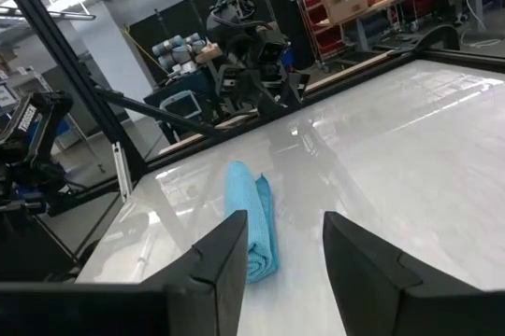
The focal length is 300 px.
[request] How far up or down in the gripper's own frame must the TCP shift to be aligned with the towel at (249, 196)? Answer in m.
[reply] 0.10 meters down
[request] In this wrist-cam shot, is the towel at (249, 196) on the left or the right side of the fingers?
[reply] left
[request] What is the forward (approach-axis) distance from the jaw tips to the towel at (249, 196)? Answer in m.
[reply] 0.23 meters
